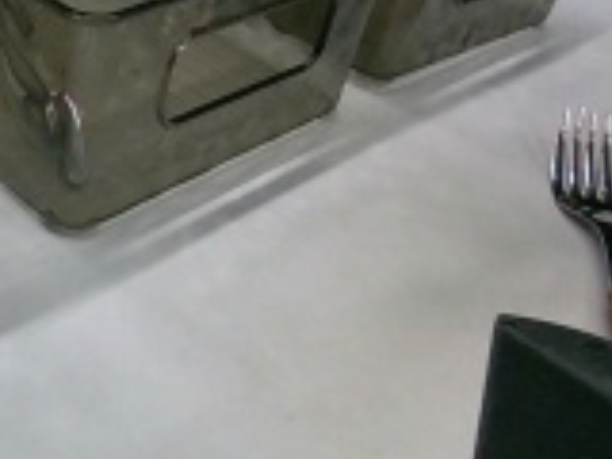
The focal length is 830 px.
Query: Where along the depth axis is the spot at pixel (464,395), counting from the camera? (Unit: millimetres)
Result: In camera coordinates, the spot at pixel (464,395) has a depth of 254 millimetres.
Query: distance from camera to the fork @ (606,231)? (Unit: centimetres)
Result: Seen from the camera, the fork @ (606,231) lies at a depth of 33.5 centimetres.
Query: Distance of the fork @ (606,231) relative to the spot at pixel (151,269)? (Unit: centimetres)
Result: The 3D distance between the spot at pixel (151,269) and the fork @ (606,231) comes to 17.1 centimetres.
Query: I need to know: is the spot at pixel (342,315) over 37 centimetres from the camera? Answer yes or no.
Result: No
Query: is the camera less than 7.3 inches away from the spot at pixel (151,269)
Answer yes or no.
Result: No
